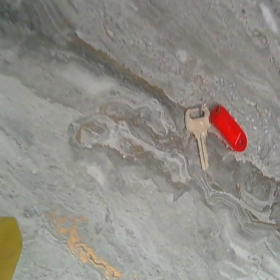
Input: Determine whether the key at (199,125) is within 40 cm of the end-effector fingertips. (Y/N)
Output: Y
